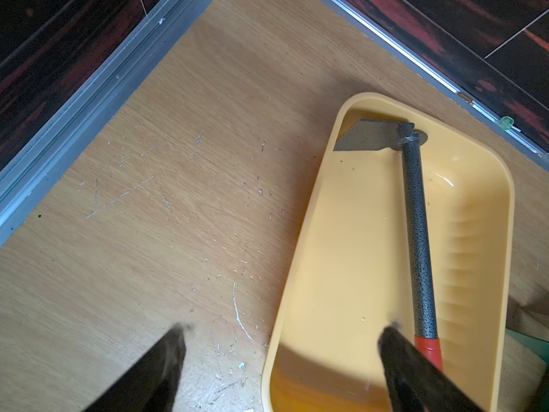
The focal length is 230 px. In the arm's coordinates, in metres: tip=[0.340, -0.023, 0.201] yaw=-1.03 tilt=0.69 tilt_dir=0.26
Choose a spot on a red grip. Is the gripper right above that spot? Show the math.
Red grip: pixel (428, 346)
Spot straight below the gripper: (241, 284)
Offset right in the image ≈ 0.201 m
Offset up in the image ≈ -0.061 m
Image right, in the arm's axes = (cos(yaw), sin(yaw)) = (cos(-1.03), sin(-1.03)) = (0.515, -0.857)
Image up, in the arm's axes = (-sin(yaw), cos(yaw)) = (0.857, 0.515)
Move = offset right × image right + offset up × image up = 0.201 × (0.515, -0.857) + (-0.061) × (0.857, 0.515) = (0.051, -0.204) m
Target = tip + move = (0.340, -0.023) + (0.051, -0.204) = (0.391, -0.227) m
Distance to move = √(0.051² + (-0.204)²) = 0.210 m
Lined up (within 0.02 m)? 0.210 ≥ 0.02, so no
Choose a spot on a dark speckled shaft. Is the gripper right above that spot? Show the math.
Dark speckled shaft: pixel (412, 169)
Spot straight below the gripper: (241, 284)
Offset right in the image ≈ 0.209 m
Offset up in the image ≈ 0.132 m
Image right, in the arm's axes = (cos(yaw), sin(yaw)) = (cos(-1.03), sin(-1.03)) = (0.515, -0.857)
Image up, in the arm's axes = (-sin(yaw), cos(yaw)) = (0.857, 0.515)
Move = offset right × image right + offset up × image up = 0.209 × (0.515, -0.857) + 0.132 × (0.857, 0.515) = (0.221, -0.111) m
Target = tip + move = (0.340, -0.023) + (0.221, -0.111) = (0.561, -0.134) m
Distance to move = √(0.221² + (-0.111)²) = 0.247 m
Lined up (within 0.02 m)? 0.247 ≥ 0.02, so no
